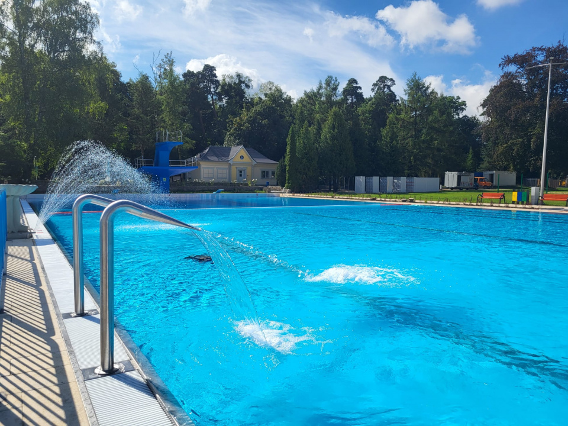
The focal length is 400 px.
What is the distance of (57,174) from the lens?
1467 inches

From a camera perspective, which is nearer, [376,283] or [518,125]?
[376,283]

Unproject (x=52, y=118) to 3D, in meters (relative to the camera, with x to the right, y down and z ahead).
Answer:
(-17.03, -6.94, 29.19)

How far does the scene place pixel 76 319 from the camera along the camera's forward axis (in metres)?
4.10

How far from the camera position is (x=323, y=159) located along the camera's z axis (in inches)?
1666

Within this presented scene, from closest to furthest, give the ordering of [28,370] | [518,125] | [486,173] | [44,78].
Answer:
1. [28,370]
2. [44,78]
3. [518,125]
4. [486,173]

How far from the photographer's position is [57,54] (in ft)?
100

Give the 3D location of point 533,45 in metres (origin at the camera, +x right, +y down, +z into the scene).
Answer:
(25.56, -17.19, 40.69)

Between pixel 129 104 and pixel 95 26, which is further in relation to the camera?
pixel 129 104

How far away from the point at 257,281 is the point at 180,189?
105 ft

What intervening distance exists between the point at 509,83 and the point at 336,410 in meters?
48.3

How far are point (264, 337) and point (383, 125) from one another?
216 feet

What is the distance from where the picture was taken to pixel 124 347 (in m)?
3.60

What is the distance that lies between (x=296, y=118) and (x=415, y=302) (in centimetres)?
4829

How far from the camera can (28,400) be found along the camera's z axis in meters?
2.63

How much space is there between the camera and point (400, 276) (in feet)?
27.1

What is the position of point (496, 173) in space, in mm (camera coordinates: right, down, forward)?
(26887, -4987, 50312)

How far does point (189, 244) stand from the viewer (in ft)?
38.6

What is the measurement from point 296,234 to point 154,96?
41.3 meters

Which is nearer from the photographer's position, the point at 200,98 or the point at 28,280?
the point at 28,280

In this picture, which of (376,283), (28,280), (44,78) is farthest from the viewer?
(44,78)

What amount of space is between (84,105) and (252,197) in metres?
15.5

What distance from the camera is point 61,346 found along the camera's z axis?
3488 mm
